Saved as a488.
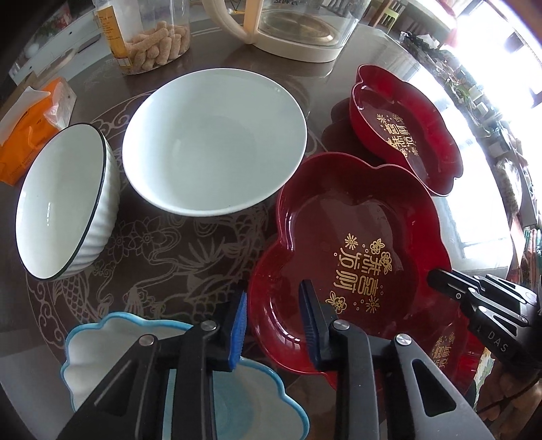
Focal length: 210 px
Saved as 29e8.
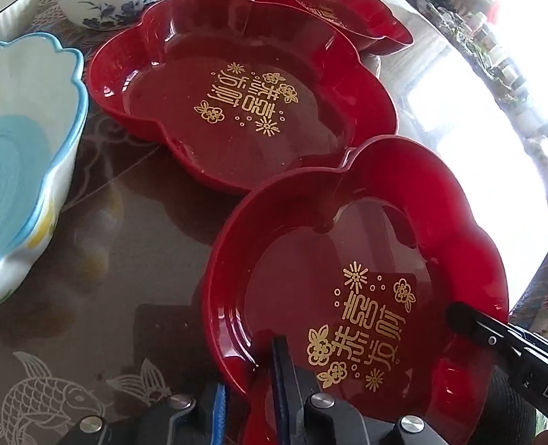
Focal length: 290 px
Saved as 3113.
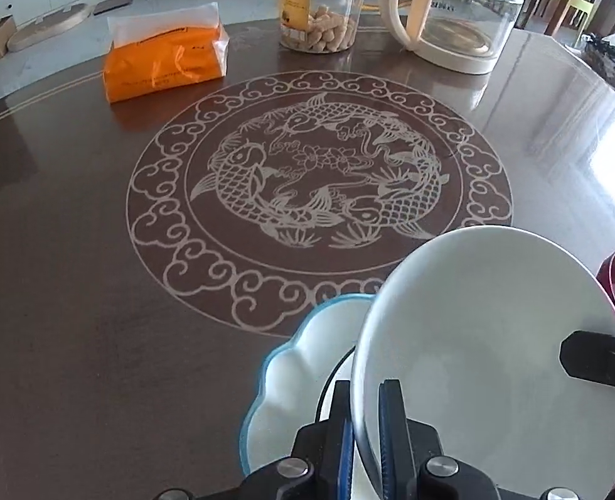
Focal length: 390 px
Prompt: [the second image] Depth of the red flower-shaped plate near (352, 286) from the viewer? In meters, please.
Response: About 0.140 metres

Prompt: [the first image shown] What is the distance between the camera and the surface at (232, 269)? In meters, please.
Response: About 0.148 metres

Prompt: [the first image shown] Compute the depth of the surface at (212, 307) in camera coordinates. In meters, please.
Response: About 0.140 metres

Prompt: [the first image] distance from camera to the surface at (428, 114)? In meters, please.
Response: About 0.194 metres

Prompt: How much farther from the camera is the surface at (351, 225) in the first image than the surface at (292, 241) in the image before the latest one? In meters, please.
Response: 0.024 metres

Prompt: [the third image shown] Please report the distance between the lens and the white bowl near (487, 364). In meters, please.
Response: About 0.147 metres

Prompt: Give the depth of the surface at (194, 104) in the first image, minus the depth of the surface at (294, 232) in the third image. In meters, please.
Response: -0.182 metres

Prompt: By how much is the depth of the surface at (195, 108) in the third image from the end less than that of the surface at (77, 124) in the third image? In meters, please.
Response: 0.263 metres

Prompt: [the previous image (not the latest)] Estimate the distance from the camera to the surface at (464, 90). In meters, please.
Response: About 0.341 metres

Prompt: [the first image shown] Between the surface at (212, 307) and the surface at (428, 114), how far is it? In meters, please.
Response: About 0.342 metres

